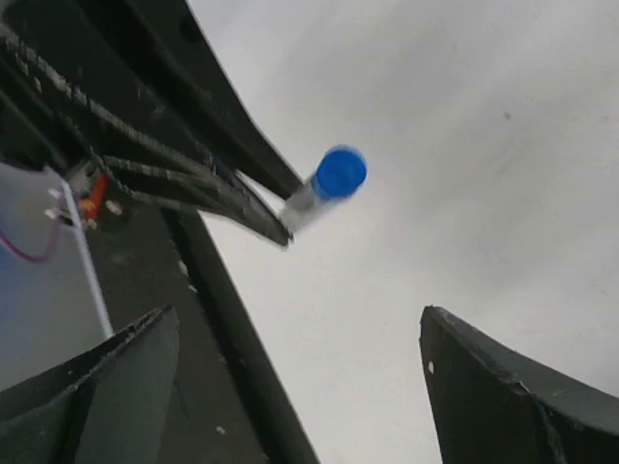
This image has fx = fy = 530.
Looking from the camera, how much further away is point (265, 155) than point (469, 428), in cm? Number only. 9.8
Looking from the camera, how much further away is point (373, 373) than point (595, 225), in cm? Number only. 6.2
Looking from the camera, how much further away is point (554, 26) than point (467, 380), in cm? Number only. 23.4
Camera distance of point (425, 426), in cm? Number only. 33.1
